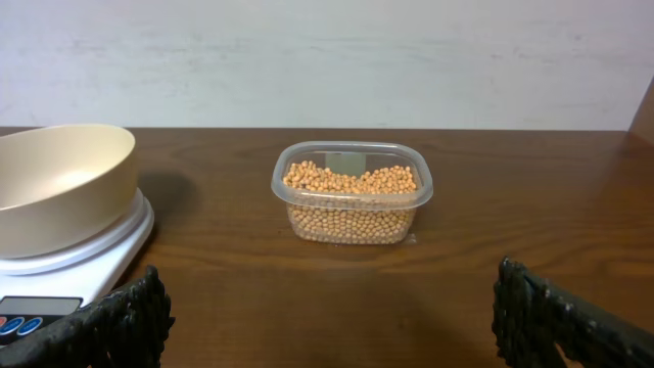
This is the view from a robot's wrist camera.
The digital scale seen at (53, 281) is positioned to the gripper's left.
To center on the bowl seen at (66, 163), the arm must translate left.
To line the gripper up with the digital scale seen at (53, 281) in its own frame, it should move 23.1 cm left and 12.2 cm down.
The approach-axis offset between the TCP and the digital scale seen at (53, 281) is 14.6 cm.
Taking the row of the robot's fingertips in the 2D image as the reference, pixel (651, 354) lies below it.
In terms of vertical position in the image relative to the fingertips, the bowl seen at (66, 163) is further up.
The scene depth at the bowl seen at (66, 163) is 36.8 cm.
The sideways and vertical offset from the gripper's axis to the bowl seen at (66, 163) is 29.0 cm left and 6.2 cm down.
